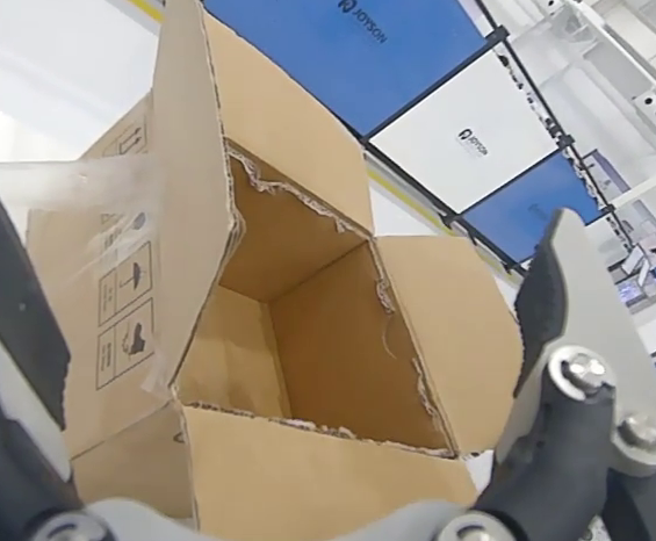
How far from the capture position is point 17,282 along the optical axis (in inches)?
4.04

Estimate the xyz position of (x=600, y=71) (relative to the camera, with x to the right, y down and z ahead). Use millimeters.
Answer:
(3217, -2337, 6520)

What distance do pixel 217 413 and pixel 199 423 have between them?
0.014 metres

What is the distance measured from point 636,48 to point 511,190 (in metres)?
3.766

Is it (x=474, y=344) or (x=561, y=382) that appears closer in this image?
(x=561, y=382)

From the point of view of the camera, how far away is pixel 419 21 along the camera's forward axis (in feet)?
9.215

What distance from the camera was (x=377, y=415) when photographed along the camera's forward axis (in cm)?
53.6

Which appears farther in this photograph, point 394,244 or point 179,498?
point 394,244

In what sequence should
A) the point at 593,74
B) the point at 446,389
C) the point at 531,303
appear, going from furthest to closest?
the point at 593,74
the point at 446,389
the point at 531,303

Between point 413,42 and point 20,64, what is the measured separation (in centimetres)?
211.3

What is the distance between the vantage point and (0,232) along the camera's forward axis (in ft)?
0.331

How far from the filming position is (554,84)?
21.878 feet

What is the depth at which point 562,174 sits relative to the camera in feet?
13.742

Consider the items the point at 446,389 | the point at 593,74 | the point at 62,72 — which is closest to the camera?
the point at 446,389

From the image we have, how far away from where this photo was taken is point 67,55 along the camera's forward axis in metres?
1.616

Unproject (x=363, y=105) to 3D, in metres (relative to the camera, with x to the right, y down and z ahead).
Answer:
(0.222, -0.977, 3.230)

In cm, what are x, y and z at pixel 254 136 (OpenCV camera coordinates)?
(-6.1, -11.4, 46.1)

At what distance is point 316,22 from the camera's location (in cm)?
266.9

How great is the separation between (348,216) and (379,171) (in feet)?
10.399

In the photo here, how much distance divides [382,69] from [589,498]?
3182 mm

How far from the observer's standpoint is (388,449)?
0.394 metres

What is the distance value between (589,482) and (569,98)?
24.370 ft

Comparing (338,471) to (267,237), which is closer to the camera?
(338,471)
